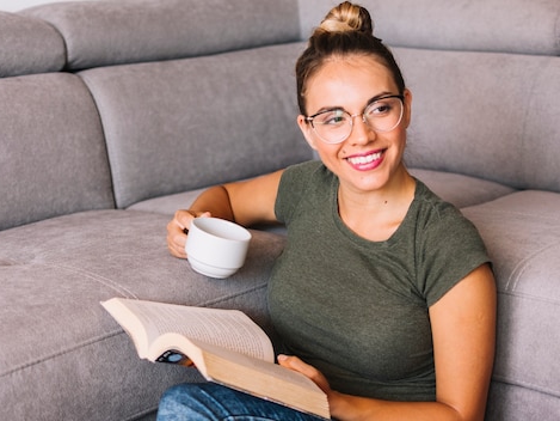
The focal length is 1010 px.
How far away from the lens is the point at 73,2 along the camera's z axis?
8.58 feet

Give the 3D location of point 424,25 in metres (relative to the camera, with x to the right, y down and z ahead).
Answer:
(0.40, -0.51, 2.80)

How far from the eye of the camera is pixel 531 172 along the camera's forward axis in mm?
2512

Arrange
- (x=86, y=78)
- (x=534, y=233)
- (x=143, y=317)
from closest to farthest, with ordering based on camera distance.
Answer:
(x=143, y=317) → (x=534, y=233) → (x=86, y=78)

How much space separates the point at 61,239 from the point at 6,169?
28 cm

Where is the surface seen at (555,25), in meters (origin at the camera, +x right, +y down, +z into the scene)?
(0.68, -0.46, 2.54)

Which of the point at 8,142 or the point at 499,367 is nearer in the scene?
the point at 499,367

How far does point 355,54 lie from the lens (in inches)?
61.5

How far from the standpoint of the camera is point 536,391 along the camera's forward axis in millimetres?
1748

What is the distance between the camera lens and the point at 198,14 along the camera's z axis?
278 centimetres

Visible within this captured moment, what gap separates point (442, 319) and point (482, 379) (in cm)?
10

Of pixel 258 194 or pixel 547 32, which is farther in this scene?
pixel 547 32

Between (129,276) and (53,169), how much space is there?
2.06 ft

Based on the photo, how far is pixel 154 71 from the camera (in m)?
2.61

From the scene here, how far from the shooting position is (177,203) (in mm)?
2415

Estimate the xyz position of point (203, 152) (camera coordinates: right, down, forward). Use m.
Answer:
(-0.20, -0.15, 2.61)

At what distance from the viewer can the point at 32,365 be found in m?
1.53

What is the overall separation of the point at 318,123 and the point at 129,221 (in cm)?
78

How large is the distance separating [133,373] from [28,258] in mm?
433

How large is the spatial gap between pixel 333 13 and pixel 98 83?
999 mm

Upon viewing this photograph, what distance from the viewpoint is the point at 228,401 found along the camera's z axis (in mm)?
1430

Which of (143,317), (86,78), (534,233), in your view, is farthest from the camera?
(86,78)

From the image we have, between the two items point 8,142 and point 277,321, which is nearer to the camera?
point 277,321
